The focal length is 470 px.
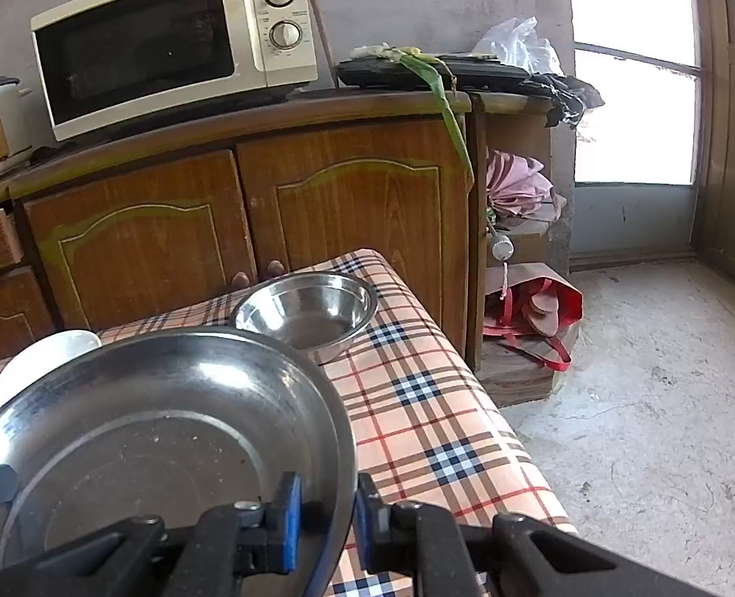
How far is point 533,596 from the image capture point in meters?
0.060

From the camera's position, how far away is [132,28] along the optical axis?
0.623m

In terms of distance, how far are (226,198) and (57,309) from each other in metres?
0.386

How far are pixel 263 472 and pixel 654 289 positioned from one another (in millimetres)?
1798

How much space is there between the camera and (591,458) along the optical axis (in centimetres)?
91.1

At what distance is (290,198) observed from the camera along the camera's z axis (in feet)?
2.450

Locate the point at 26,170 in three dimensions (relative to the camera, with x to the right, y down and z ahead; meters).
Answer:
(-0.598, -0.259, 0.672)

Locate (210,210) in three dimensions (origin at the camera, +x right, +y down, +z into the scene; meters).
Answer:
(-0.247, -0.147, 0.723)

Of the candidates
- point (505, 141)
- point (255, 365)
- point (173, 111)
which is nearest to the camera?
point (255, 365)

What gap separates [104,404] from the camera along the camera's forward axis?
0.644ft

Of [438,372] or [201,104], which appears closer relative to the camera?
[438,372]

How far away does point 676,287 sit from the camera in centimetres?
157.4

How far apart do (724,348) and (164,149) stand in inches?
64.03

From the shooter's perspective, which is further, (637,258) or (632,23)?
(637,258)

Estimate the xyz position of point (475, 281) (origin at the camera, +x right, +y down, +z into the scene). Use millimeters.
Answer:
(213, -36, 923)

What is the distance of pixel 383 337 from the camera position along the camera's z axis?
1.804 ft

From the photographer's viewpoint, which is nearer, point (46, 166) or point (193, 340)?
point (193, 340)

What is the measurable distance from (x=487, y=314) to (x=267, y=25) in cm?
82.9

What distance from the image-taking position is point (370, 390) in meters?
0.473

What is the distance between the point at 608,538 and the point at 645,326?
2.780ft

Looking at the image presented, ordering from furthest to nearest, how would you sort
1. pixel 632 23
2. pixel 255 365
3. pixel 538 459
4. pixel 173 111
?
1. pixel 632 23
2. pixel 538 459
3. pixel 173 111
4. pixel 255 365

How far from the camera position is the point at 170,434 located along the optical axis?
187mm

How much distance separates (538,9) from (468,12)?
0.230 metres
